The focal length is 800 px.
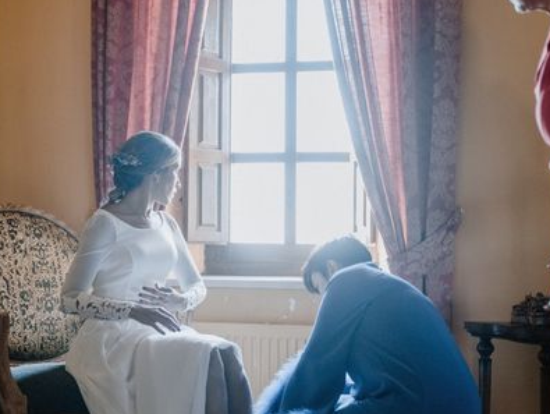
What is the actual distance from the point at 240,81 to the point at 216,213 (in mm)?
739

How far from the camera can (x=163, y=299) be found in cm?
284

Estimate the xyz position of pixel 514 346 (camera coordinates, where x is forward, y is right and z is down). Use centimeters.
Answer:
(340, 100, 59)

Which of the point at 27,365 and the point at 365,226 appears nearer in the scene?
the point at 27,365

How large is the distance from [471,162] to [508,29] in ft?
1.89

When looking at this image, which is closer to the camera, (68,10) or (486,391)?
(486,391)

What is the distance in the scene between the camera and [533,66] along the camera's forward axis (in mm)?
3450

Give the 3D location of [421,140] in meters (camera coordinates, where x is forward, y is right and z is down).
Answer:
(3.42, 0.61, -0.28)

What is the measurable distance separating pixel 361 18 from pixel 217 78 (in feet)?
2.78

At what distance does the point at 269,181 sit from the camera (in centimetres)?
414

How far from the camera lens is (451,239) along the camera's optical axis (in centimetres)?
336

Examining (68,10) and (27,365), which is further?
(68,10)

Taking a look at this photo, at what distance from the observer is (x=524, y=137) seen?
344 centimetres

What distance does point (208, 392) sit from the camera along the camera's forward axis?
2.49 m

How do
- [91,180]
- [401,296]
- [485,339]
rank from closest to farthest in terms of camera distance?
1. [401,296]
2. [485,339]
3. [91,180]

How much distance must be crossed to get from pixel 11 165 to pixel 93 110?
53 centimetres

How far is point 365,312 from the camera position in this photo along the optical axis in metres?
2.45

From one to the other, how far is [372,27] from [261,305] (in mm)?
1327

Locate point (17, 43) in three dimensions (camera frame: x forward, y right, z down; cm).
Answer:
(387, -125, -79)

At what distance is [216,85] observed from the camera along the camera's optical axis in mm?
3978

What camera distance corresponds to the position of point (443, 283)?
3.35 metres

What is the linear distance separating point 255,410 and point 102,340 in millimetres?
557

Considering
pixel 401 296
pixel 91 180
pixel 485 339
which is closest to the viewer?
pixel 401 296
